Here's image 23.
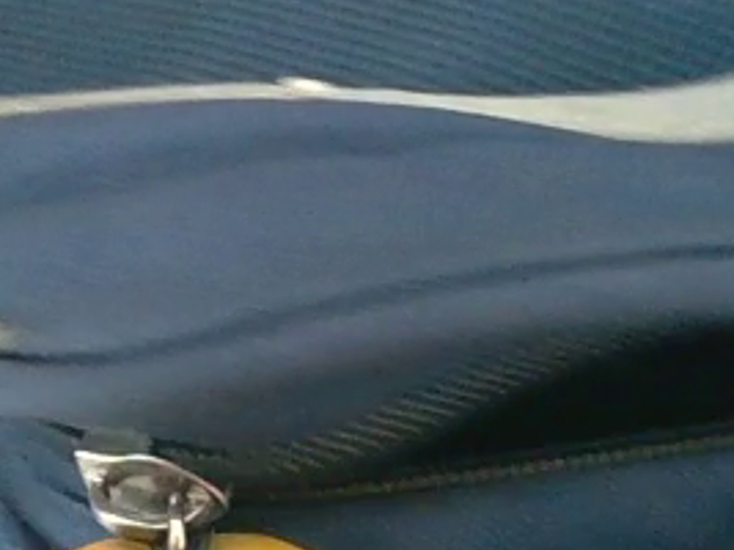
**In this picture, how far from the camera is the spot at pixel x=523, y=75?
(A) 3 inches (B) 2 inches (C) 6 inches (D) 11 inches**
(C)

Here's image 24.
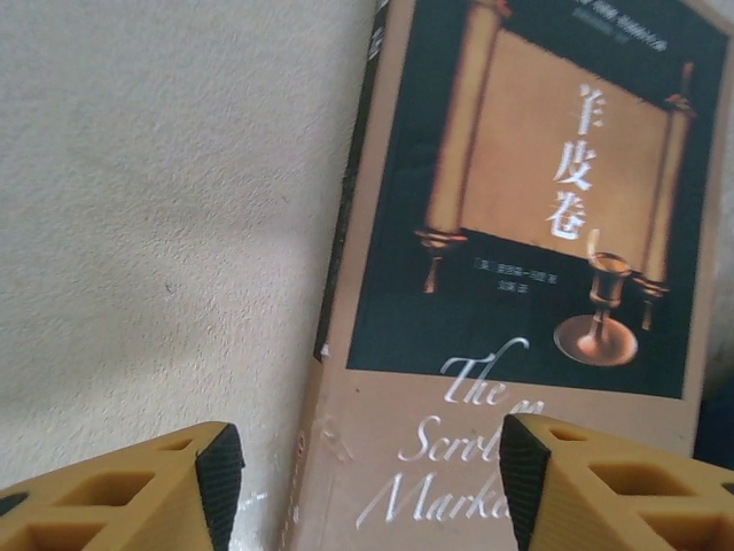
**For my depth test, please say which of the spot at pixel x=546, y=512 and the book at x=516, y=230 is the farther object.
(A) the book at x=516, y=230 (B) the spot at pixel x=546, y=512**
(A)

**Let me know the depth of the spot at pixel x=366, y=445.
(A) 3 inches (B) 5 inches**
(B)

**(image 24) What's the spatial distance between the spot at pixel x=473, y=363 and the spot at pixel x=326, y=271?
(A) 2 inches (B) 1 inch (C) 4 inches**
(A)

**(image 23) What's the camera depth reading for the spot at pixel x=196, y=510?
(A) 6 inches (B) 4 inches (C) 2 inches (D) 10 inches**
(B)

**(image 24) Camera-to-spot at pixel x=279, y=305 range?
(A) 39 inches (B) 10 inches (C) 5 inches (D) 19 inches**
(C)

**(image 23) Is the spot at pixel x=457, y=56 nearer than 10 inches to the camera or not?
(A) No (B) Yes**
(B)

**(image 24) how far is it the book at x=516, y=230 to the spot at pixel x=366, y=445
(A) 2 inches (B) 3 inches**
(B)

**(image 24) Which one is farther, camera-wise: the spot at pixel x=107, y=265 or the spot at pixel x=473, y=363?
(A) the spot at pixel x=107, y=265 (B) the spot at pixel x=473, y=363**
(B)

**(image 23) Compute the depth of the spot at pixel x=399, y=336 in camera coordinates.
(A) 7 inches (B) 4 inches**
(B)

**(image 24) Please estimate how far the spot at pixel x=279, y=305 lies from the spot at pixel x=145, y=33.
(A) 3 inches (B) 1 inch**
(A)

